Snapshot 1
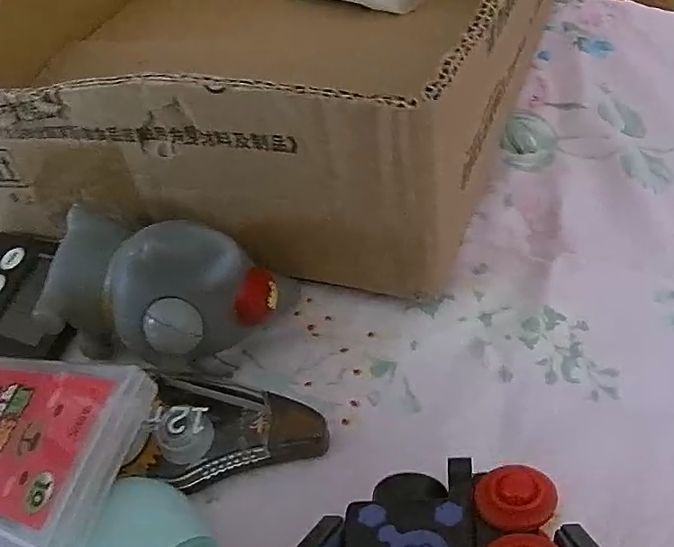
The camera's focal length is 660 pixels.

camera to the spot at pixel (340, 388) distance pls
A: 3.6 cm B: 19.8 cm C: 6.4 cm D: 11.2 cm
B
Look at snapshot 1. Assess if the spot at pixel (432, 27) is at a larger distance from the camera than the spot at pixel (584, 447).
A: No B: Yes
B
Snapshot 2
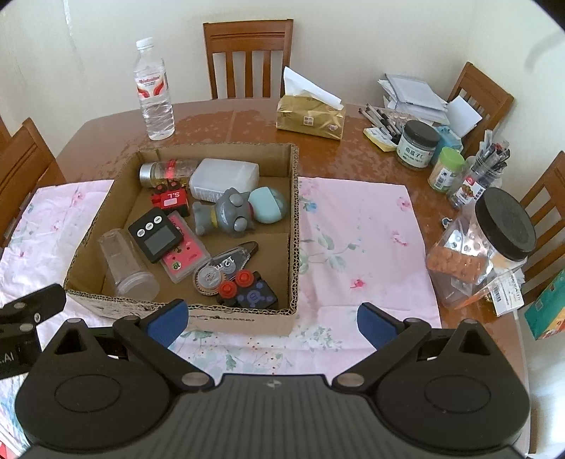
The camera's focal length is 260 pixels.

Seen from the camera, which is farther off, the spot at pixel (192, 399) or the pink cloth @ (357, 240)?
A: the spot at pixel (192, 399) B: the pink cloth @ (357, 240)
B
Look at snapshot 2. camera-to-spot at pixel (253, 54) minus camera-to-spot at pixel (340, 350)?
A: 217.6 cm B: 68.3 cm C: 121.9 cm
B
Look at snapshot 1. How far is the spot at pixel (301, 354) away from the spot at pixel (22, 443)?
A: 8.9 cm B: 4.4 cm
A
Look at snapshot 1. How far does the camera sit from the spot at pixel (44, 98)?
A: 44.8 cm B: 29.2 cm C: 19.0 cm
C
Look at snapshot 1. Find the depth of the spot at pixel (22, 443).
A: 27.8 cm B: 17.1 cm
B
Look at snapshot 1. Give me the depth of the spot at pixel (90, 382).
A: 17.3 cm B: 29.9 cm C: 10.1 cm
A
